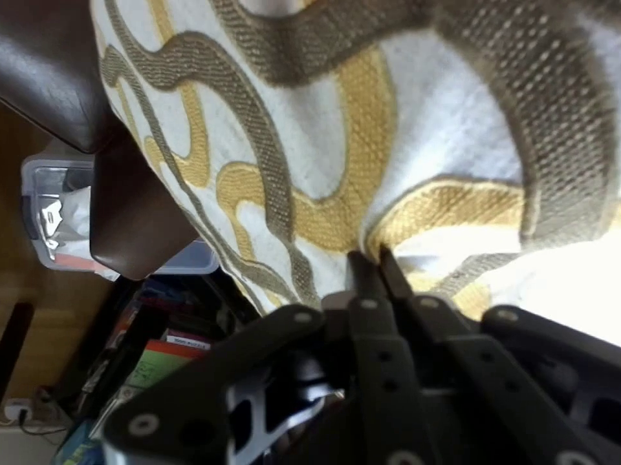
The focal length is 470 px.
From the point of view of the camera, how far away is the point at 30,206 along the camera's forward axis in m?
1.07

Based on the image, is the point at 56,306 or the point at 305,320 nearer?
the point at 305,320

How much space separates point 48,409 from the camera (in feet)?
7.12

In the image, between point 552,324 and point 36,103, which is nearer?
point 552,324

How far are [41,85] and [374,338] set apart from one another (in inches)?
29.05

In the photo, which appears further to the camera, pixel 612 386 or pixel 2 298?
pixel 2 298

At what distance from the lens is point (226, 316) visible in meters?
1.56

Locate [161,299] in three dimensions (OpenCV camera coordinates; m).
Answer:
(-0.520, 0.233, 1.622)

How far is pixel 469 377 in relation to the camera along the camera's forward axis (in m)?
0.09

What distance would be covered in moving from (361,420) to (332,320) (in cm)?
5.1

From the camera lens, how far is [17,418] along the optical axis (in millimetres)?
2134

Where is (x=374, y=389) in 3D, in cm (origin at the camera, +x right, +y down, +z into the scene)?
(1.2, 2.9, 8.8)

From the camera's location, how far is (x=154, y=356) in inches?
54.38

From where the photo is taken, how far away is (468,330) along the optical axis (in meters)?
0.12

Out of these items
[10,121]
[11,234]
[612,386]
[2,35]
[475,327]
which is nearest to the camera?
[612,386]

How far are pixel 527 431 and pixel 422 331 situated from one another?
42 mm

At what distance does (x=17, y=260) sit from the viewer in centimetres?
145.7

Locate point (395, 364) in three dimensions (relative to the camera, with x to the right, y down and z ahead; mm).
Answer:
(17, 26, 96)

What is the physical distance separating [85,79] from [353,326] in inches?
27.62

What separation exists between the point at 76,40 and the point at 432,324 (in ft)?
2.26

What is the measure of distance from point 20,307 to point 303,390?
1812 mm

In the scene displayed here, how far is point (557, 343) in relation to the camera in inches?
4.41

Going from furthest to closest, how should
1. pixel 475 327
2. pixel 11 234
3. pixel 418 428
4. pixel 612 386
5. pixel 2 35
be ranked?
1. pixel 11 234
2. pixel 2 35
3. pixel 475 327
4. pixel 612 386
5. pixel 418 428
